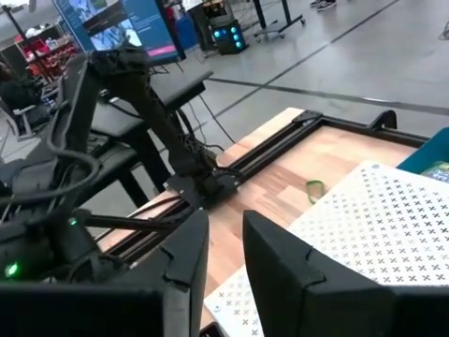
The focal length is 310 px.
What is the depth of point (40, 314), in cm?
3.6
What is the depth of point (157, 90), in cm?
129.7
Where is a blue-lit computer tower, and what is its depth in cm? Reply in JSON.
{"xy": [228, 37], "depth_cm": 515.2}
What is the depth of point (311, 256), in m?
0.070
